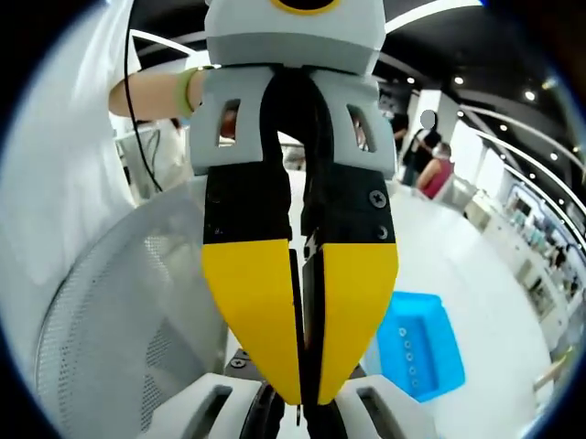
i need the depth for the point at <146, 282>
In inches, please.
=> 6.6 inches
i need the depth for the point at <389, 91>
In inches, please.
=> 50.4 inches
i need the depth for the point at <450, 274>
In inches, please.
=> 15.4 inches
i need the depth for the point at <398, 195>
In inches, please.
=> 31.2 inches
i need the depth for the point at <347, 143>
In inches, please.
=> 2.3 inches
i need the depth for the point at <187, 228>
In inches, please.
=> 9.0 inches
Work out how far the point at <146, 282> is from the point at <347, 143>. In inches, please.
=> 9.1 inches
